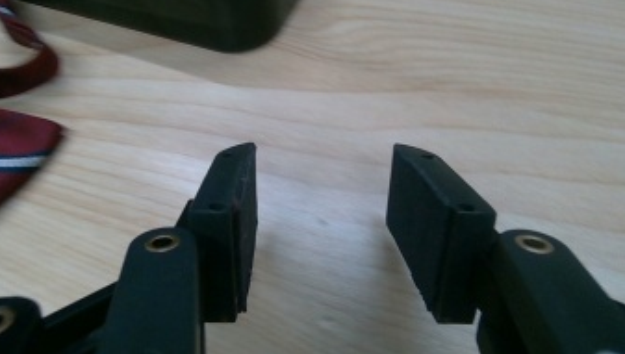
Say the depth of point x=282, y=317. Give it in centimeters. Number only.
10.7

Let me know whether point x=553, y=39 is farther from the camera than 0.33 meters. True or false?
false

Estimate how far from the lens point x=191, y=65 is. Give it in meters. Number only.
0.150

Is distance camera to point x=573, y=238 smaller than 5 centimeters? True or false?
false

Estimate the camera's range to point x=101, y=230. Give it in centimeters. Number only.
11.8

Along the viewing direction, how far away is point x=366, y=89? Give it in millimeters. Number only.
144

